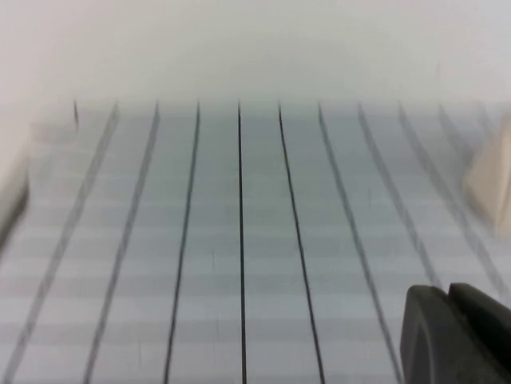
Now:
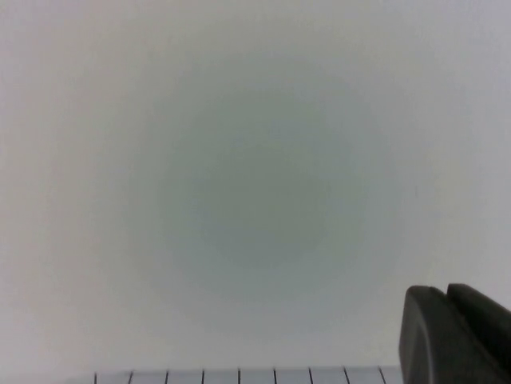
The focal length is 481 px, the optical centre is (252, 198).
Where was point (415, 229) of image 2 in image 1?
out of view
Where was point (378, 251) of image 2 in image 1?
out of view
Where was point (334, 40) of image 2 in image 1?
out of view
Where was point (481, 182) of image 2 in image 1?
out of view
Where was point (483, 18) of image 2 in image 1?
out of view
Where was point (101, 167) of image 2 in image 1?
out of view
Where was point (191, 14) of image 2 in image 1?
out of view
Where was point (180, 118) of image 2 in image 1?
out of view
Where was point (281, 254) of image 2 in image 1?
out of view
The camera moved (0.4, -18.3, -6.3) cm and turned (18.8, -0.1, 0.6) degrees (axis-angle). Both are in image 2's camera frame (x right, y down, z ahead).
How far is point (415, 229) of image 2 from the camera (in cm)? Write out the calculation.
Same point in image 1: out of view, so can't triangulate
Depth ≈ 60.8 cm
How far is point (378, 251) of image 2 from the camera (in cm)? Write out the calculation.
Same point in image 1: out of view, so can't triangulate
Depth ≈ 61.5 cm
